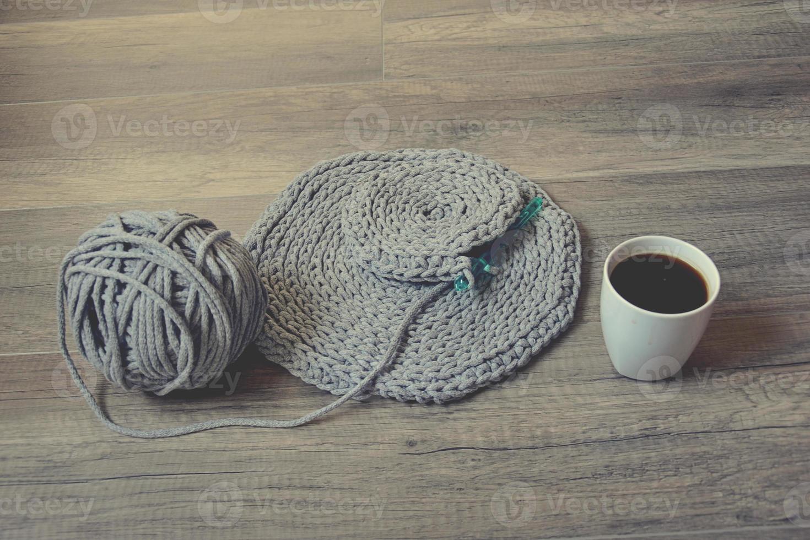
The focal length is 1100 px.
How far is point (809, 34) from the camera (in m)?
1.067
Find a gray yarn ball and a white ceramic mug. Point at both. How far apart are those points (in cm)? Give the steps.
Gray yarn ball: at (161, 300), depth ≈ 72.3 cm
White ceramic mug: at (649, 329), depth ≈ 73.1 cm
Gap in the image plane ≈ 32.4 cm
Depth gap = 73.1 - 72.3 = 0.8 cm
Straight-line distance = √(gap in the image plane² + depth gap²) = √(32.4² + 0.8²) = 32.4 cm
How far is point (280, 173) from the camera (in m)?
0.965
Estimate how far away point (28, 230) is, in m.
0.930
